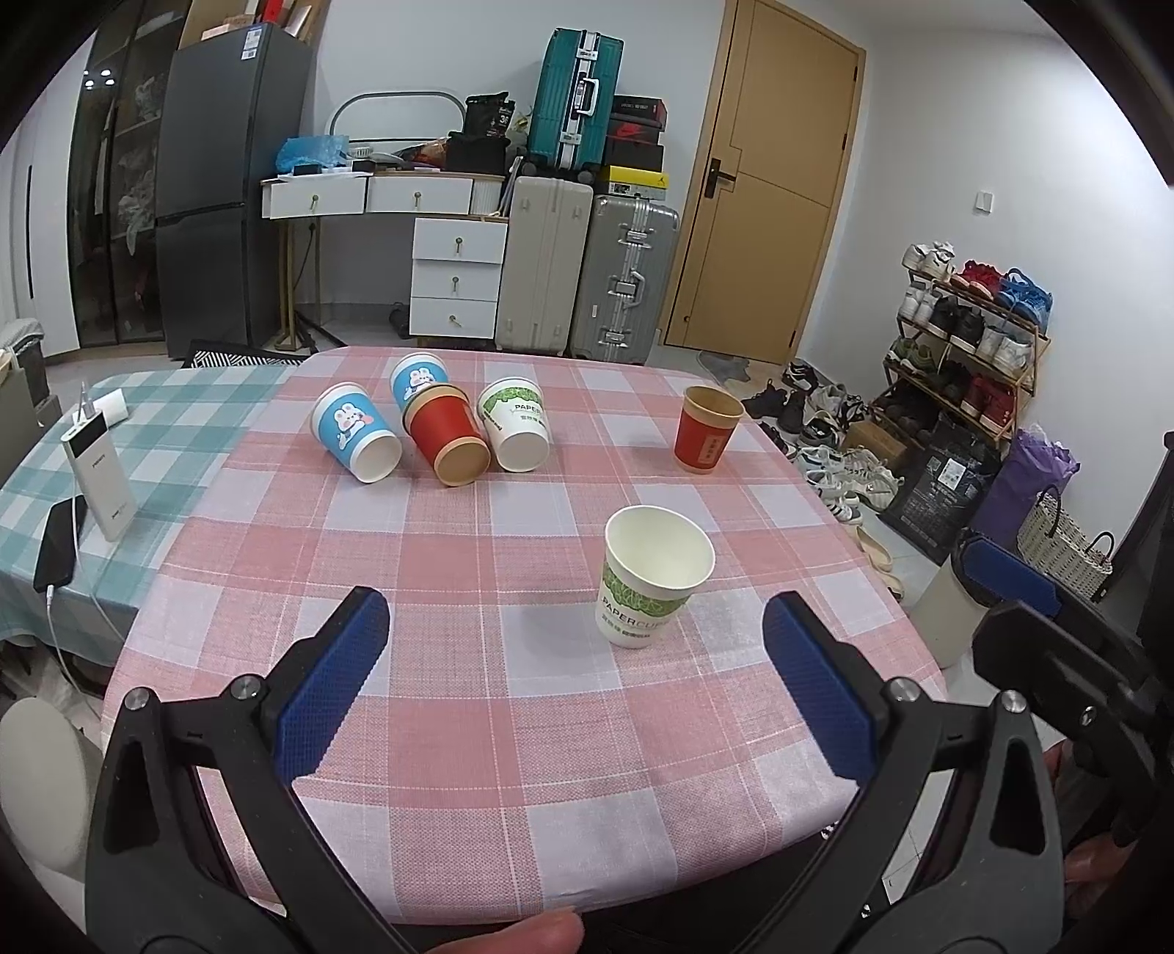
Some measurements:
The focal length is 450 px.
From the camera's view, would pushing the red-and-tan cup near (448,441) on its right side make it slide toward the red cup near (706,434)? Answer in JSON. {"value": "no"}
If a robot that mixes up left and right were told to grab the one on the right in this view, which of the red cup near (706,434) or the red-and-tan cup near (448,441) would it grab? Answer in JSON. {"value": "the red-and-tan cup"}
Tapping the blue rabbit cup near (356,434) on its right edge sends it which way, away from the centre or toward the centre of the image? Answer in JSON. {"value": "away from the centre"}
